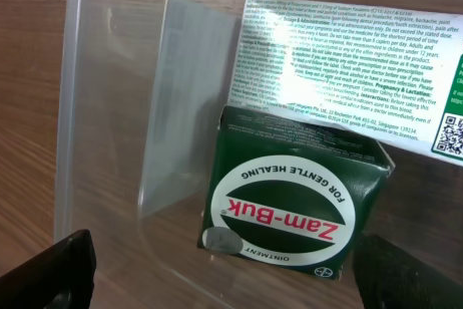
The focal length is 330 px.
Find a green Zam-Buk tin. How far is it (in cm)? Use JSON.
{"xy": [301, 173], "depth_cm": 11.7}
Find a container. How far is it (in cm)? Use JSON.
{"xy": [147, 64], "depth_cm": 21.1}
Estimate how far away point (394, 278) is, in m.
0.07
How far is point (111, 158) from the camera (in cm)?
23.8
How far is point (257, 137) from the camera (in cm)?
12.0
